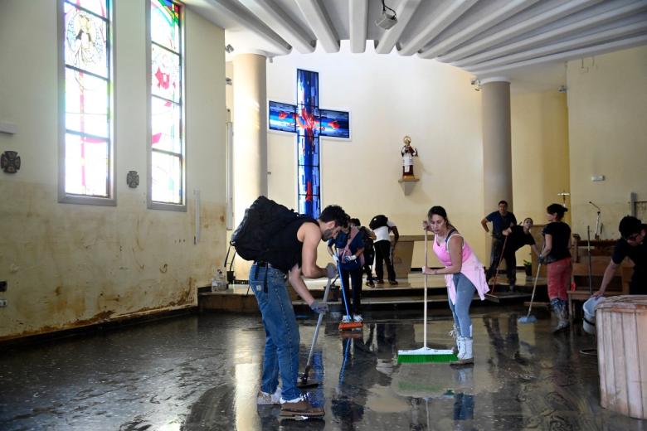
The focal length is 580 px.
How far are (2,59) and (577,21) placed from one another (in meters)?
9.33

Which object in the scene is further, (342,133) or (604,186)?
(342,133)

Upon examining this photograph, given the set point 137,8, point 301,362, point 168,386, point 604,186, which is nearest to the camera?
point 168,386

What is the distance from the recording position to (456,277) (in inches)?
209

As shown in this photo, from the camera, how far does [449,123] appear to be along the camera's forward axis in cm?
1692

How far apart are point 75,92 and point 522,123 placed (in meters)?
12.9

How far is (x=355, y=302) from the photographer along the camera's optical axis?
841 cm

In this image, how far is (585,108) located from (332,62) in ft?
22.0

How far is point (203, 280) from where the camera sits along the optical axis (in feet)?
34.6

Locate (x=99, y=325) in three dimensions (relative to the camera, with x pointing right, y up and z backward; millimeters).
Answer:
(-3139, -1537, -8070)

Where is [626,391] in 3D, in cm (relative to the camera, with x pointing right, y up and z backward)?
(192, -112, -365)

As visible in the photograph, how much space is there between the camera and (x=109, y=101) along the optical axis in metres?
8.49

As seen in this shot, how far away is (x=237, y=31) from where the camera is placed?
1145cm

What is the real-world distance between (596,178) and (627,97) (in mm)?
1878

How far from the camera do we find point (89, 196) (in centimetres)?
798

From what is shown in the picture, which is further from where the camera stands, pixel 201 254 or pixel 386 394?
pixel 201 254

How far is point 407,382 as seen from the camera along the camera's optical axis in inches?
185

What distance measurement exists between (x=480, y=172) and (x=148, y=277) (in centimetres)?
1106

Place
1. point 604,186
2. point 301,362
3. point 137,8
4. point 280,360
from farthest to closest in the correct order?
point 604,186, point 137,8, point 301,362, point 280,360

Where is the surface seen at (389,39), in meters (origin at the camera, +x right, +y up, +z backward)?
(1.29, 3.45, -11.28)

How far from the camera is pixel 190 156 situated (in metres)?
10.3

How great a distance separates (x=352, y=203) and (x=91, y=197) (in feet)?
29.9

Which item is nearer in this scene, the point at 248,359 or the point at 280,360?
the point at 280,360
